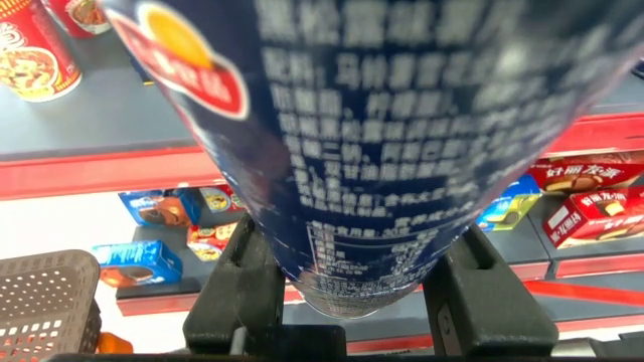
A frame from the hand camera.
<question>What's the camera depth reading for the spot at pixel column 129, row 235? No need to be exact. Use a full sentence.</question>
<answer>The range from the camera to the spot at pixel column 129, row 235 is 71 cm.</answer>
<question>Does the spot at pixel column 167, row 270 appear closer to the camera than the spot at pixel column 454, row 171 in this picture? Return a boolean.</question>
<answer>False</answer>
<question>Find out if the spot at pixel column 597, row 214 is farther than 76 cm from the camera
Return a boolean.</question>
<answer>False</answer>
